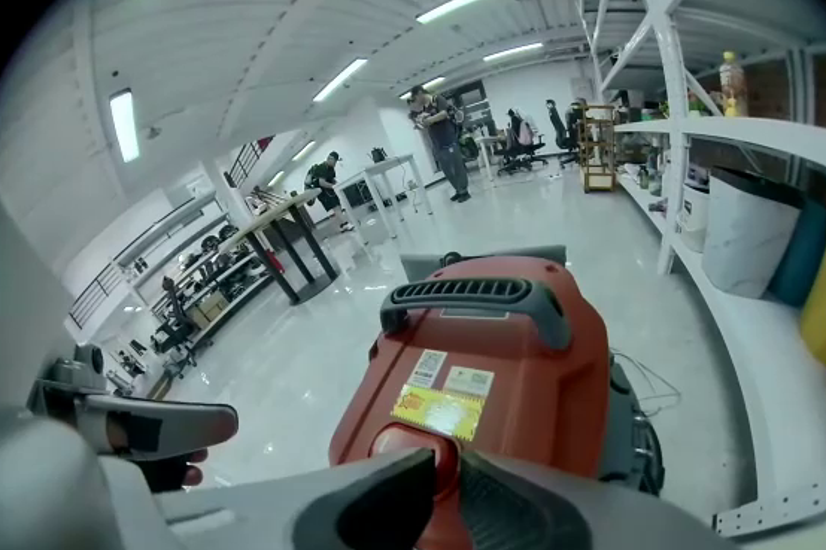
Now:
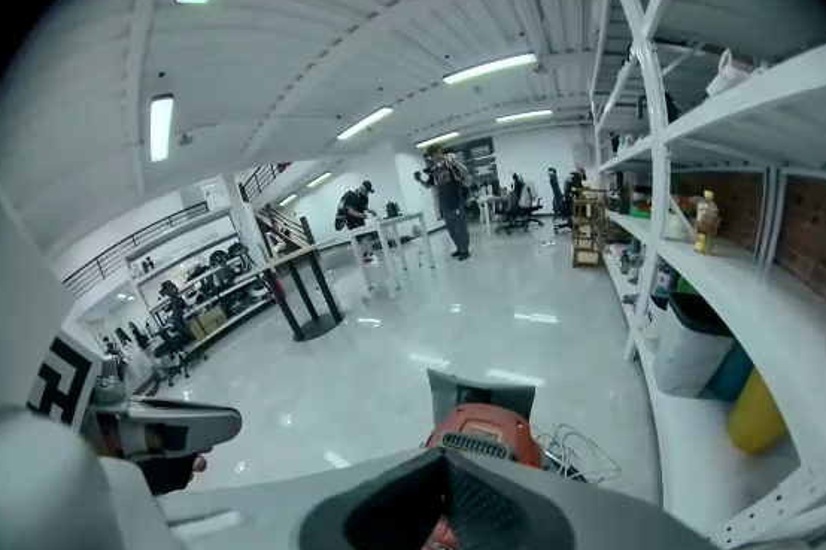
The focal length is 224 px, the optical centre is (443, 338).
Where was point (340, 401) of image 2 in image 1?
[334, 353]
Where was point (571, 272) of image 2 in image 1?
[585, 198]
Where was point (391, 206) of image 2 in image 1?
[376, 152]
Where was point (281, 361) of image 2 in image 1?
[278, 328]
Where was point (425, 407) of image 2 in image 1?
hidden
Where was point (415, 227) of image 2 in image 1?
[410, 181]
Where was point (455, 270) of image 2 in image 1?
[456, 214]
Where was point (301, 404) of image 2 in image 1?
[295, 364]
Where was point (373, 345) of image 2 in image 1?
[369, 293]
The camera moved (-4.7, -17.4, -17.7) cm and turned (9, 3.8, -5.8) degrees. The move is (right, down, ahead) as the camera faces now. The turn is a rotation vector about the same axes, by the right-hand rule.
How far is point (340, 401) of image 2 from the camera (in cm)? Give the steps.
In image 1: (334, 353)
Lens distortion: small
Corrected for the turn = (334, 353) rotated by (-9, -3.8, 5.8) degrees = (310, 378)
Shift in x = 310 - 340 = -30 px
Pixels from centre = 310 - 443 = -133 px
Depth = (focal length * move right - pixels from centre * move ahead) / shift = (224 * (-4.7) - (-133) * (-17.7)) / (-30) = (-1052.8 - 2354.1) / (-30) = -3406.9 / (-30) = 113.6 cm
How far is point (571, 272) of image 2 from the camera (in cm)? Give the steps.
In image 1: (585, 198)
Lens distortion: too large to triangulate
Estimated depth ≈ 205.1 cm
